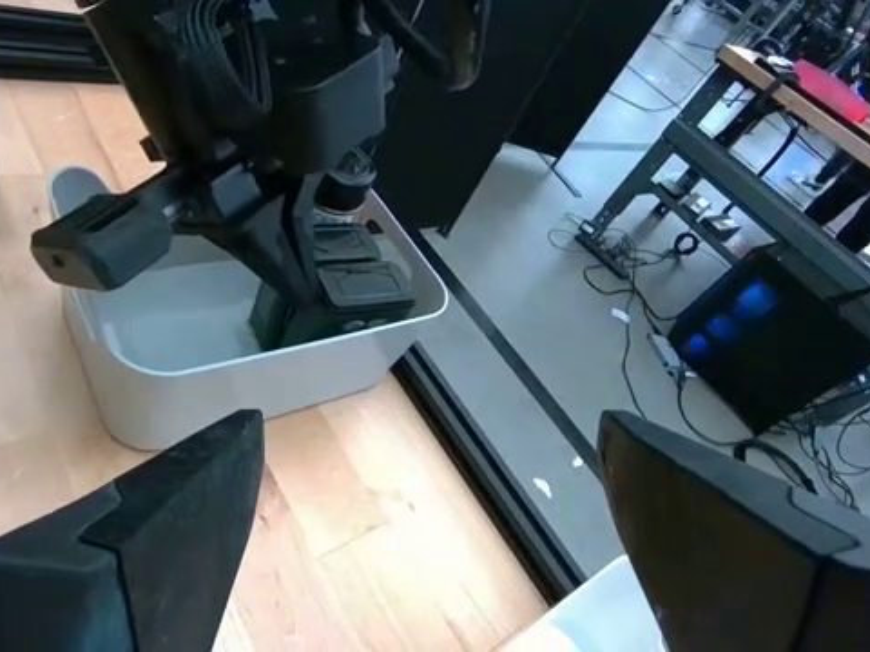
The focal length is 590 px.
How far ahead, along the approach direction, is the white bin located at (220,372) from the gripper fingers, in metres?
0.141 meters
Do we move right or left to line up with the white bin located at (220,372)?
Left
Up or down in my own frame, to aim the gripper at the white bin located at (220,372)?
Down
